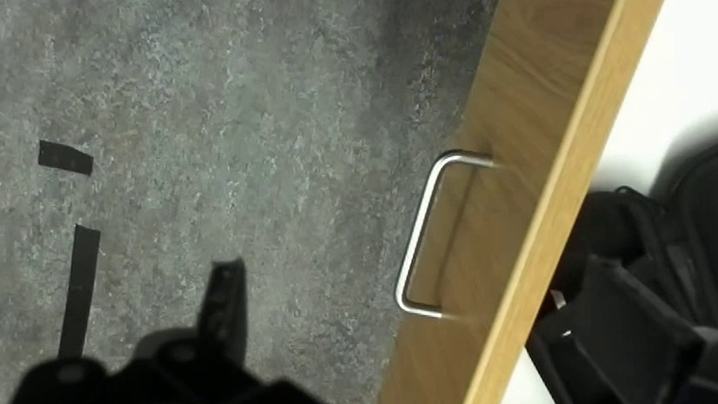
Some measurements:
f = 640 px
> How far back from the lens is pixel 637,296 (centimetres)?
14.4 cm
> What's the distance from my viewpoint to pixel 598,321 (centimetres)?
15.9 cm
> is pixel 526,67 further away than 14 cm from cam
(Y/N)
Y
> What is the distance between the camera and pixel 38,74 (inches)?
41.1 in
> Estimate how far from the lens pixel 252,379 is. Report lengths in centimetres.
10.2 cm
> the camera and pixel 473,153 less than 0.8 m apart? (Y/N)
Y
